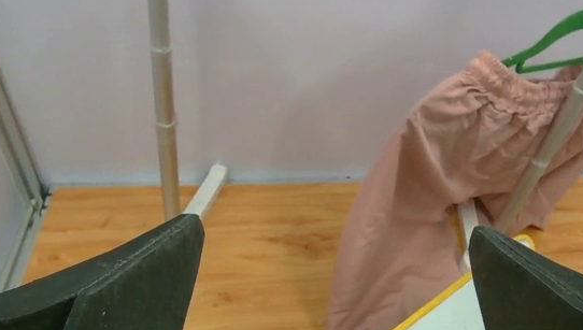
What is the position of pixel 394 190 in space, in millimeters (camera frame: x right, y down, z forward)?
(123, 31, 545)

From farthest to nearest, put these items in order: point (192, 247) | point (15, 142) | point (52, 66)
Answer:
1. point (15, 142)
2. point (52, 66)
3. point (192, 247)

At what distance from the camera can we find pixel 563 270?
9.6 centimetres

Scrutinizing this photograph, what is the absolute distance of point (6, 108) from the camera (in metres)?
0.741

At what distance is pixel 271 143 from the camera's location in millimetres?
857

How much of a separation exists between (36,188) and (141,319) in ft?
2.740

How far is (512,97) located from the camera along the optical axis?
492 mm

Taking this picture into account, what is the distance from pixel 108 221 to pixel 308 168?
362 mm

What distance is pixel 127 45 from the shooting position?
709 mm

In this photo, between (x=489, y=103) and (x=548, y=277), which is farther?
(x=489, y=103)

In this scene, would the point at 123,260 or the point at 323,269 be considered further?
the point at 323,269

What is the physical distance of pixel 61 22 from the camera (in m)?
0.677

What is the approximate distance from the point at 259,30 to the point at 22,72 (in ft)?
1.166

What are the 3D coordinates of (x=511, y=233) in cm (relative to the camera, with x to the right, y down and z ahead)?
(40.0, 12.5, 80.6)

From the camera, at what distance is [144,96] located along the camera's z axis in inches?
30.18

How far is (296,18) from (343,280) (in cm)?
38.8

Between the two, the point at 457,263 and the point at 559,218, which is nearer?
the point at 457,263

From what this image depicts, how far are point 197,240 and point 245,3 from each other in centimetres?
59.1

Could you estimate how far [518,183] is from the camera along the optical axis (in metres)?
0.619

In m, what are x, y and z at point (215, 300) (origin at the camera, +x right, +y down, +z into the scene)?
(-0.110, 0.201, 0.697)

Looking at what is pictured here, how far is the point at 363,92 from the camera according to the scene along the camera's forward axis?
803mm

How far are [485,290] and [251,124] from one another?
71.7cm

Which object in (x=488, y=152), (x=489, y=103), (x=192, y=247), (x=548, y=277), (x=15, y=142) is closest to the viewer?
(x=548, y=277)
